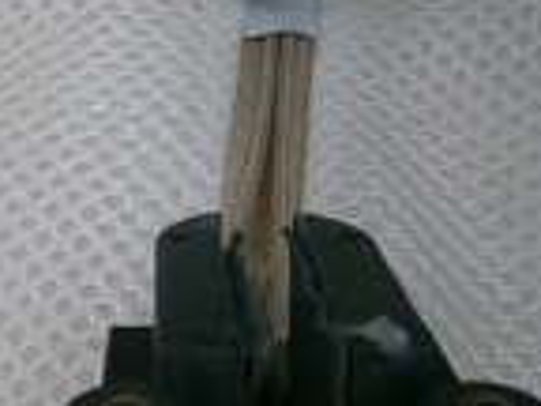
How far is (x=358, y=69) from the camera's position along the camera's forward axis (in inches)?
5.62

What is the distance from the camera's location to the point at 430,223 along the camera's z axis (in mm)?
131

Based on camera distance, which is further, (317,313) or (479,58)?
(479,58)

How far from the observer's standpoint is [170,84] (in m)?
0.14

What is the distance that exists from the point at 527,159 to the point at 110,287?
0.07m

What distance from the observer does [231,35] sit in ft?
0.48

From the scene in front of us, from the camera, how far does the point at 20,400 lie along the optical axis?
0.399 ft

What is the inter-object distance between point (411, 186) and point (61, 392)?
2.53 inches

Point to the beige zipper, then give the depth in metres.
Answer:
(264, 122), 0.140 metres

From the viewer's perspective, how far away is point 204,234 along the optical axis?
92mm

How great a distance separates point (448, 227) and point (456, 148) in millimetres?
14

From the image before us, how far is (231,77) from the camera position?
144 millimetres

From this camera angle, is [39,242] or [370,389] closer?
[370,389]

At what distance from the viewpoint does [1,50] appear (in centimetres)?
14.6

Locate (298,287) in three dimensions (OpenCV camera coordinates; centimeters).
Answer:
(0.3, 0.9, 8.6)

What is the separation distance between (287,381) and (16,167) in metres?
0.07

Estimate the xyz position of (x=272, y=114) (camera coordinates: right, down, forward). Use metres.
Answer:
(0.000, -0.015, 0.140)
